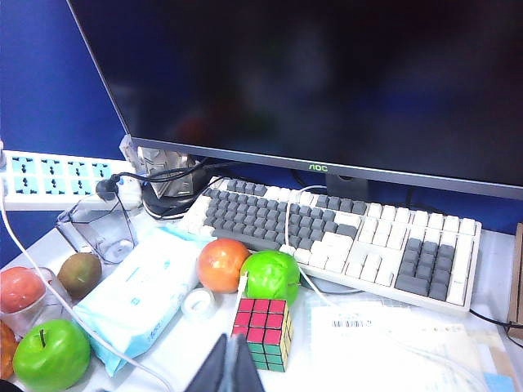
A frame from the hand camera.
**Which sideways nudge to the monitor at [400, 91] is the risky one with the green apple at [273, 278] nearby, right or left from the camera's view?
A. right
B. left**
B. left

**Would a hand coming straight in from the right edge of the frame pass the monitor at [400, 91]'s horizontal position before reaching the green apple at [273, 278]'s?
A. yes
B. no**
A. yes

